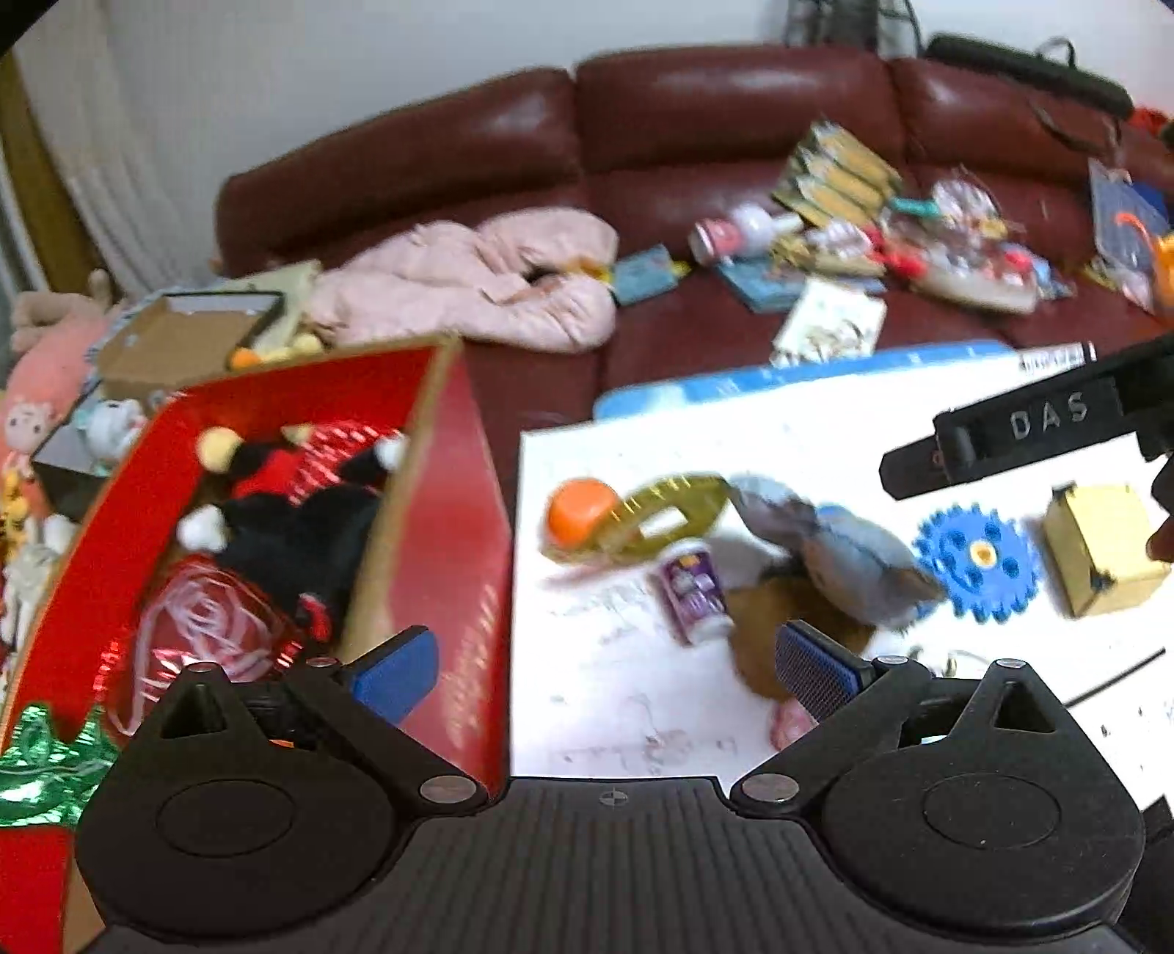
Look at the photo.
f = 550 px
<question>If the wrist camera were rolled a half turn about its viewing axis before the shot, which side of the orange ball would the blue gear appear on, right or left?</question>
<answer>left</answer>
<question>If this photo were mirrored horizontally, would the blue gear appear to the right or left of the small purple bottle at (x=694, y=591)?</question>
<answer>left</answer>
